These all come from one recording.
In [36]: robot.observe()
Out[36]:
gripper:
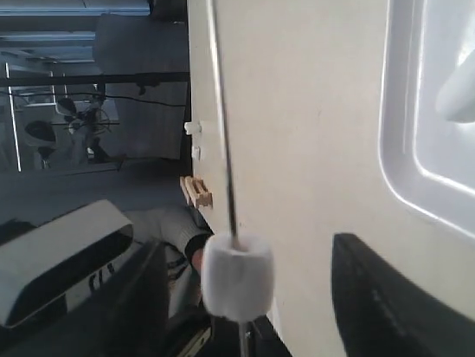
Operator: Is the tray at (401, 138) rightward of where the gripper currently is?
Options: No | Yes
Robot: Yes
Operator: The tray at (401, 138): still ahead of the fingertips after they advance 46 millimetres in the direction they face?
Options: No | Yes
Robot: Yes
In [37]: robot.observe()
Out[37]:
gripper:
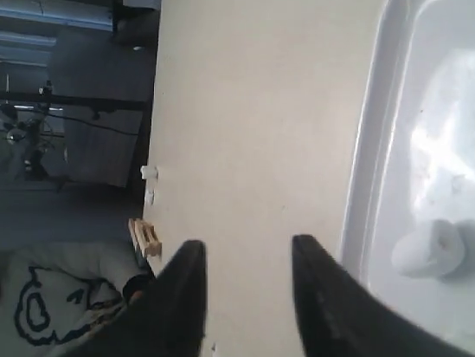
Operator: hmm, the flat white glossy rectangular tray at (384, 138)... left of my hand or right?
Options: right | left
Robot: right
